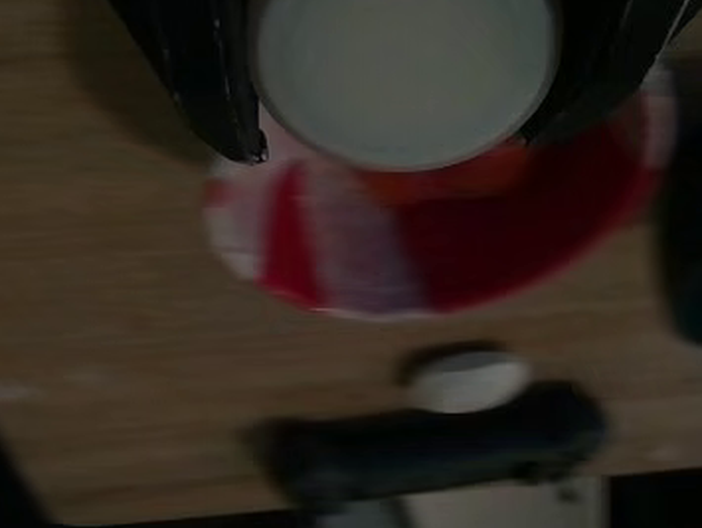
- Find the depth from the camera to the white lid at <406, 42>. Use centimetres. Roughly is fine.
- 8 centimetres
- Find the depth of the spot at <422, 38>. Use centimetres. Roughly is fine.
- 8 centimetres
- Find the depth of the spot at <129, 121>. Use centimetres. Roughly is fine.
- 29 centimetres
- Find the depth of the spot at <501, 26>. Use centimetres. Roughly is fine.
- 8 centimetres
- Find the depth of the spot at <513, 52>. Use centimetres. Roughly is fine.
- 8 centimetres
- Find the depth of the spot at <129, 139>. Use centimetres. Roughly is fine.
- 30 centimetres
